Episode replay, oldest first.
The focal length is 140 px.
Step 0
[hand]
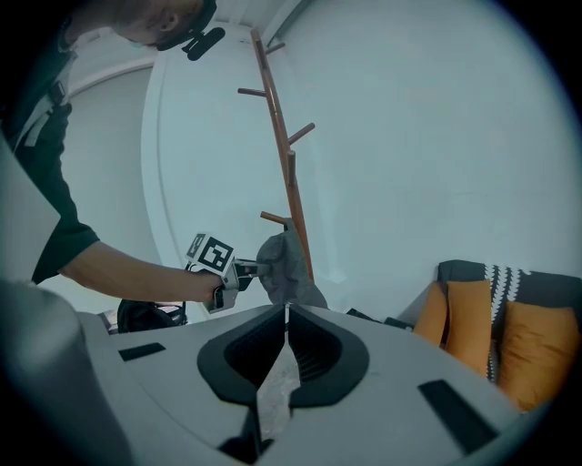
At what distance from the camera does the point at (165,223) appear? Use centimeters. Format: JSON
{"result_cm": 52.6}
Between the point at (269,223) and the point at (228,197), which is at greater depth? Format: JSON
{"result": "point at (269,223)"}
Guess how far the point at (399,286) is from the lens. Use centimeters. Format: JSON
{"result_cm": 62.1}
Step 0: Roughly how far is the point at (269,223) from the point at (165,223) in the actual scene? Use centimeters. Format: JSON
{"result_cm": 55.4}
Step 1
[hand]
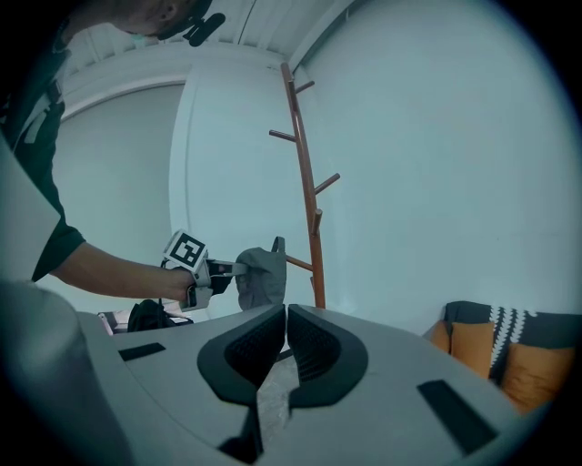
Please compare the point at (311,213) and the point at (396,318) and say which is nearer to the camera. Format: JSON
{"result": "point at (311,213)"}
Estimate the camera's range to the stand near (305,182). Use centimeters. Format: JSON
{"result_cm": 37.0}
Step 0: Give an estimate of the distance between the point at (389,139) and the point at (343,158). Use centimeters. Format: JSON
{"result_cm": 26.5}
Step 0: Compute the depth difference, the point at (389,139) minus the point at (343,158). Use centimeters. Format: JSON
{"result_cm": -21.7}
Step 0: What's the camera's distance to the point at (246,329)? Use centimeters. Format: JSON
{"result_cm": 6.6}
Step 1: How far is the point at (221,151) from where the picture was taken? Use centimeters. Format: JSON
{"result_cm": 66.3}
